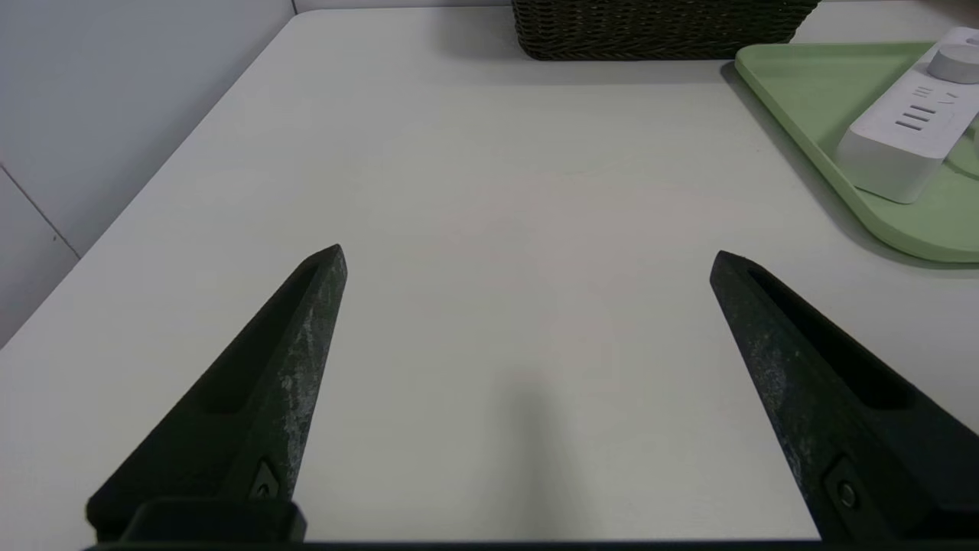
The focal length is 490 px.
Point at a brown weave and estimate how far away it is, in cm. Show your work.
Position in the image: (569, 29)
Endpoints: (516, 29), (795, 29)
Span in the image = 795 - 516 = 279 px
True span ≈ 23.4 cm
Distance = focal length * true span / span in the image = 490 * 23.4 / 279 = 41.1 cm
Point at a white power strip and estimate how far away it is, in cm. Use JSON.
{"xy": [899, 140], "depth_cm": 26.5}
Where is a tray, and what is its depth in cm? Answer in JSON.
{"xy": [817, 83], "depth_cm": 38.7}
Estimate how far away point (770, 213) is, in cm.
27.7
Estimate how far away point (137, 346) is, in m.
0.220
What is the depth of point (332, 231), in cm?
27.5
